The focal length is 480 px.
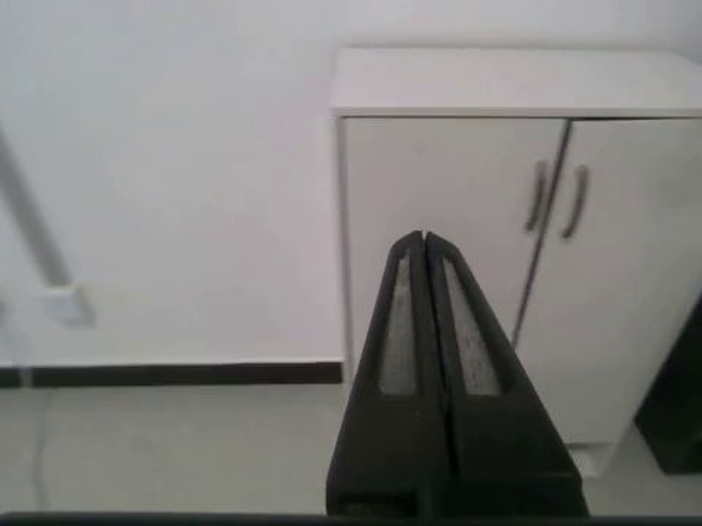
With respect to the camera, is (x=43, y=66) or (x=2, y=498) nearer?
(x=43, y=66)

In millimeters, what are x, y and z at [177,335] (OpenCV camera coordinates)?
(-337, 141, 964)

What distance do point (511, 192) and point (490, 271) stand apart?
106 mm

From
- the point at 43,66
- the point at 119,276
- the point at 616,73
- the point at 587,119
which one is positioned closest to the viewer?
the point at 587,119

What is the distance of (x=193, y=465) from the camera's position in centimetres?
91.6

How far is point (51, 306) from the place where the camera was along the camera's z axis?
35.06 inches

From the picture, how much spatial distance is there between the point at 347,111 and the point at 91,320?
732mm

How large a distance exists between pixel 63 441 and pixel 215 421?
0.289 meters

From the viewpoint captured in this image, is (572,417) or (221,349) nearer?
(572,417)

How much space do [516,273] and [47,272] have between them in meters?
0.770

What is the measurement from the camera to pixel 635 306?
59.2 centimetres

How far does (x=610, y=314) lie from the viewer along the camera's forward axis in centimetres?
60.1

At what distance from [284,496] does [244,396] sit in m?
0.226

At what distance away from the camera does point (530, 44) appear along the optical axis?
0.657m

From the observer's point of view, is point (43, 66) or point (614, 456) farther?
point (614, 456)

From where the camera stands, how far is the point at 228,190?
0.779 meters

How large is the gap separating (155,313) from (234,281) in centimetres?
17.4

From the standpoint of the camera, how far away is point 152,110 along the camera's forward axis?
2.317 ft

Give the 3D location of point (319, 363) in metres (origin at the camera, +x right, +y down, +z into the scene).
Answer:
(-0.064, 0.207, 1.005)

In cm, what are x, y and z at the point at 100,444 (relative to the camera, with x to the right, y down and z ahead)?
(-48.2, 35.1, 95.6)

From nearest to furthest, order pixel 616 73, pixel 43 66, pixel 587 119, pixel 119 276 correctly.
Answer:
1. pixel 587 119
2. pixel 616 73
3. pixel 43 66
4. pixel 119 276

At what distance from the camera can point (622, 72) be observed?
1.841 ft

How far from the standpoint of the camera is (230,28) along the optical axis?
2.114 ft
